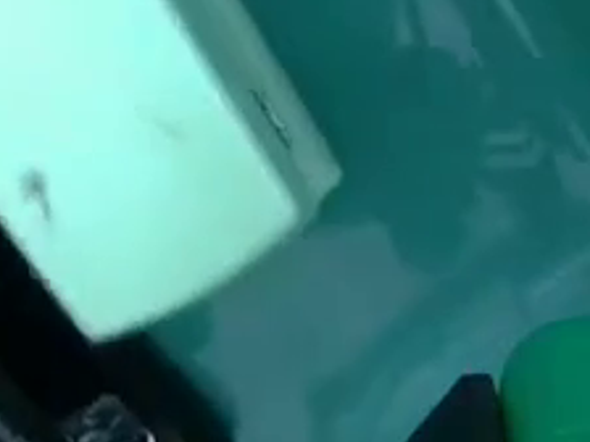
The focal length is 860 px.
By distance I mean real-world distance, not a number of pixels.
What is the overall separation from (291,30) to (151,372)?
6.1cm

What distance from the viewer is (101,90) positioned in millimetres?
92

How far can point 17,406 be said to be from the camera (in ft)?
0.370

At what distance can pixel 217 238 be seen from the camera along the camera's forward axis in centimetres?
9.5

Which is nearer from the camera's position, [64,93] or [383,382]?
[64,93]

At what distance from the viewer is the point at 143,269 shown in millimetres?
96

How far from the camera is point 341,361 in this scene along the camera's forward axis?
0.520 ft

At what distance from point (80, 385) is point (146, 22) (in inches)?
2.74

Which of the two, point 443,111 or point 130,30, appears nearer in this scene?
point 130,30

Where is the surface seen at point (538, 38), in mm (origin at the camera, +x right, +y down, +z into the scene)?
(39, -30, 133)

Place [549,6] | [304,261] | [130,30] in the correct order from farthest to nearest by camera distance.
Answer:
[304,261] → [549,6] → [130,30]

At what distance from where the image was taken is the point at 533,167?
5.68 inches

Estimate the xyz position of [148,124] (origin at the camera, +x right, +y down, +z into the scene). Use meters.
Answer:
(-0.014, -0.010, 0.093)

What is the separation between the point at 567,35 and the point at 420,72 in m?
0.025

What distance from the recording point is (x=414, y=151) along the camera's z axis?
0.476 feet

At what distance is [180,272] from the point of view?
96 mm

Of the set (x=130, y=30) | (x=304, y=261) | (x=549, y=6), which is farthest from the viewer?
(x=304, y=261)

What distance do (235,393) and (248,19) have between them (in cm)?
6.7

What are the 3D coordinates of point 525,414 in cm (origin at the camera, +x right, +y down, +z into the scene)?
(2.4, 2.0, 8.5)

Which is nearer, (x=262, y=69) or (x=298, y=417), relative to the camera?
(x=262, y=69)

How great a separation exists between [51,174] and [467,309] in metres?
0.084

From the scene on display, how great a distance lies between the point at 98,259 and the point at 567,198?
8.4 centimetres

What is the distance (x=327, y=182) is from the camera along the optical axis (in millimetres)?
140
